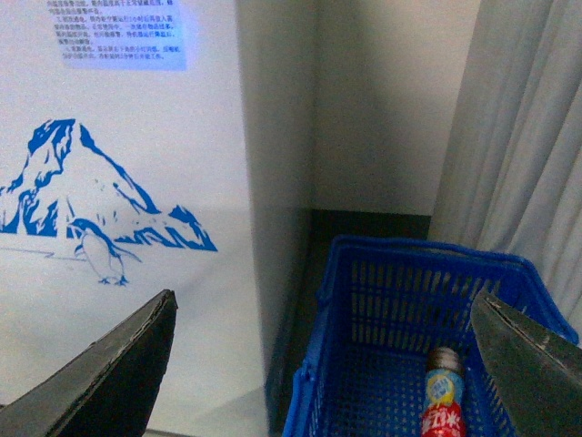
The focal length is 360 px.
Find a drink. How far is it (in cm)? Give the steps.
Pixel: (442, 391)
Edge pixels: (426, 391), (463, 391)
Size in pixels = 463 - 426 = 37 px
Real size ≈ 5.8 cm
Depth = focal length * real size / size in pixels = 360 * 5.8 / 37 = 56.4 cm
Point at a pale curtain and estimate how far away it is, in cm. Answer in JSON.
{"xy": [527, 137], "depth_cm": 48.0}
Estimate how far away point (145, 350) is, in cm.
8.1
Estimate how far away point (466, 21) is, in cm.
69.9
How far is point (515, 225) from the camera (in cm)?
56.6
